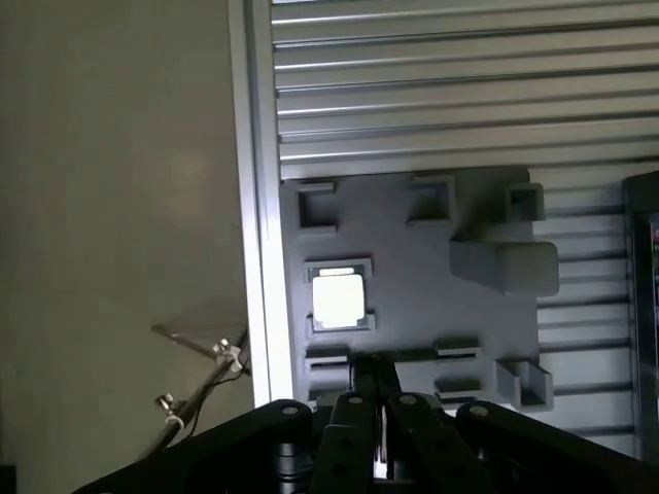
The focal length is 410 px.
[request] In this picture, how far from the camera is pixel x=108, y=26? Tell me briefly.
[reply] Roughly 110.5cm.
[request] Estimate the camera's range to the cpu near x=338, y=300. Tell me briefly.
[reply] 32.7cm, roughly.
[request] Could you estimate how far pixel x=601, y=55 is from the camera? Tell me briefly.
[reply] 34.2cm from the camera.
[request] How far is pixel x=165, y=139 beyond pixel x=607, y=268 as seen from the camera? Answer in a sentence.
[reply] I'd say 76.1cm.
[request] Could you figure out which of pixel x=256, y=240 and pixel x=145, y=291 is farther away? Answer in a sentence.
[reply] Pixel x=145, y=291 is deeper.
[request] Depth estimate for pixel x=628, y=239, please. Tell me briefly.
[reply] About 33.8cm from the camera.
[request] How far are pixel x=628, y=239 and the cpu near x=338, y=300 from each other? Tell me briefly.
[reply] Around 25.0cm.
